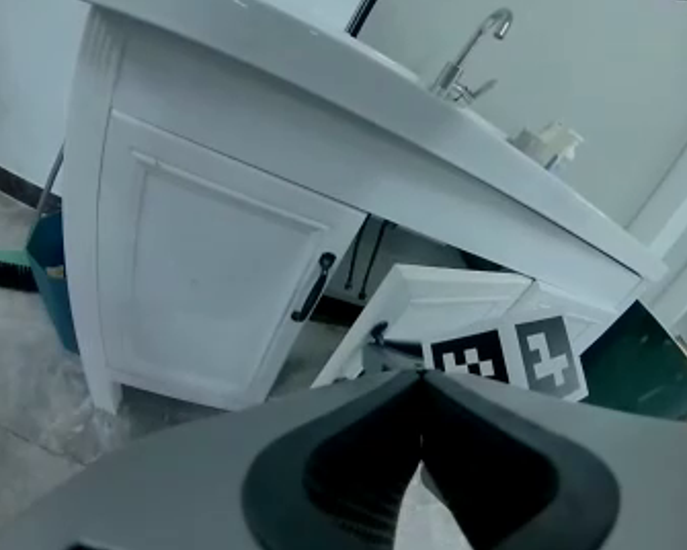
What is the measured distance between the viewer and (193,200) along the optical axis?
322mm

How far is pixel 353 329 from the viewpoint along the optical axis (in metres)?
0.338

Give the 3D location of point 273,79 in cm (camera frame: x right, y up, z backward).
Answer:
(-6.8, 16.8, -24.2)

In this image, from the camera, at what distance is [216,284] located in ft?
1.311

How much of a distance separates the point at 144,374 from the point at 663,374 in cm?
120.2

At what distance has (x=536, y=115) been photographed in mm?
786

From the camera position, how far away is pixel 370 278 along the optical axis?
0.962 meters

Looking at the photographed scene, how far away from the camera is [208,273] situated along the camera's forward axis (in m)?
0.389

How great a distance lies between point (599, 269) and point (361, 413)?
1.811 ft

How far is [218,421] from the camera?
3.10 inches

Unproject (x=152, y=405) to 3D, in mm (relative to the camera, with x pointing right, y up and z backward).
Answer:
(-442, -304, -678)

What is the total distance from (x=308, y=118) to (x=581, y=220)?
0.373m

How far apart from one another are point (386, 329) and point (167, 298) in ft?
0.968

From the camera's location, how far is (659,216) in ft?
3.185

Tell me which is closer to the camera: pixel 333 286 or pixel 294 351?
pixel 294 351

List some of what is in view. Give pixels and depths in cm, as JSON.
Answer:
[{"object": "open door", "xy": [405, 310], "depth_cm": 32.4}]

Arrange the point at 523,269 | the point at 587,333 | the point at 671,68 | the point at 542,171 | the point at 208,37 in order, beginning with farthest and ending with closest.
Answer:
the point at 671,68, the point at 587,333, the point at 523,269, the point at 542,171, the point at 208,37

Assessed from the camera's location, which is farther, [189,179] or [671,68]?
[671,68]
